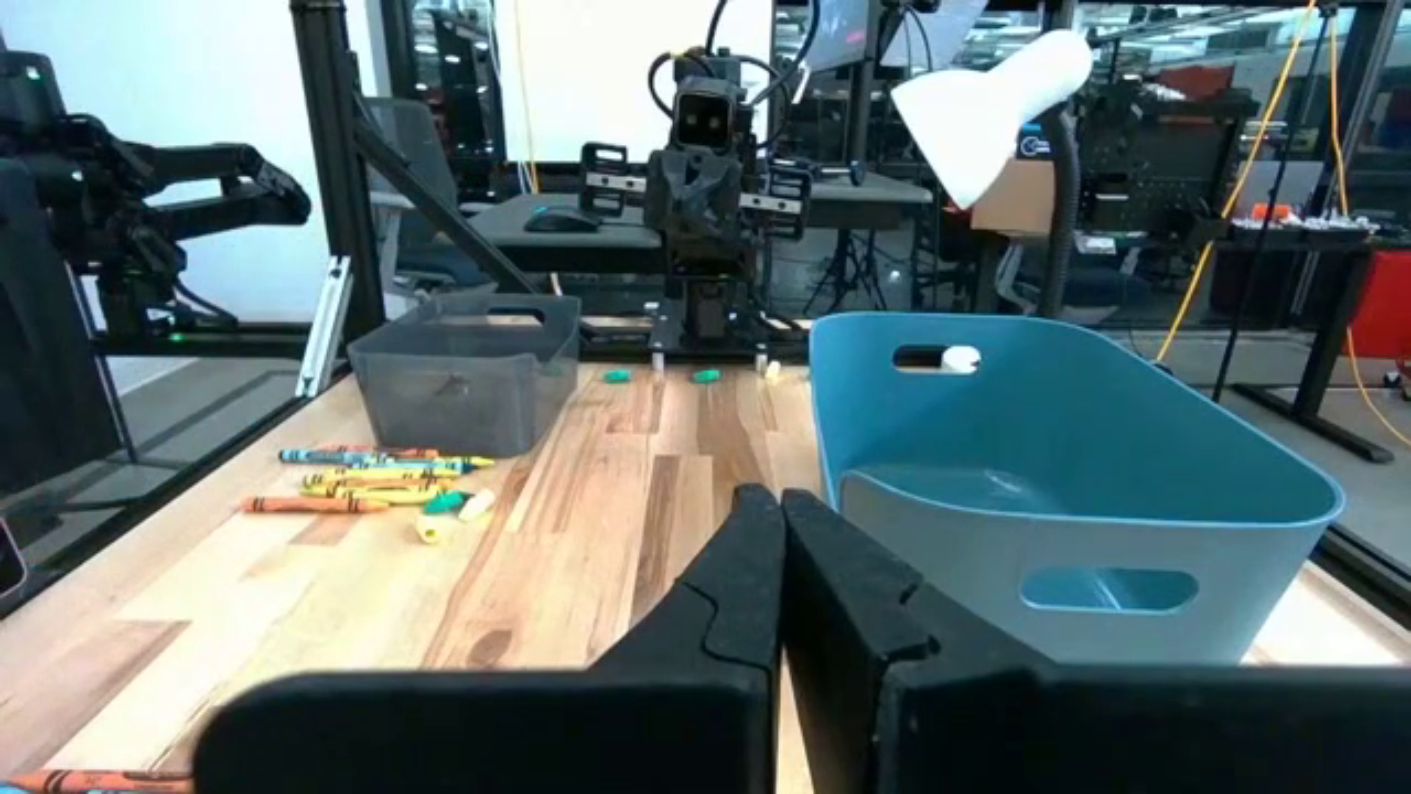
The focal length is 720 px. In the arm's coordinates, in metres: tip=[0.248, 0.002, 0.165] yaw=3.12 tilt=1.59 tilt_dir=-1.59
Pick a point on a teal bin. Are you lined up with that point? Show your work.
Teal bin: at (1085, 499)
Where the gripper would land, going straight down: below the picture
Gap right in the picture ≈ 0.222 m
Gap up in the picture ≈ 0.301 m
Picture right, in the arm's axes = (cos(yaw), sin(yaw)) = (cos(3.12), sin(3.12)) = (-1.000, 0.022)
Picture up, in the arm's axes = (-sin(yaw), cos(yaw)) = (-0.022, -1.000)
Move = gap right × picture right + gap up × picture up = 0.222 × (-1.000, 0.022) + 0.301 × (-0.022, -1.000) = (-0.229, -0.296) m
New position = tip + move = (0.248, 0.002) + (-0.229, -0.296) = (0.019, -0.294) m
Length of the move = √((-0.229)² + (-0.296)²) = 0.374 m
Lined up (within 0.02 m)? 0.374 ≥ 0.02, so no
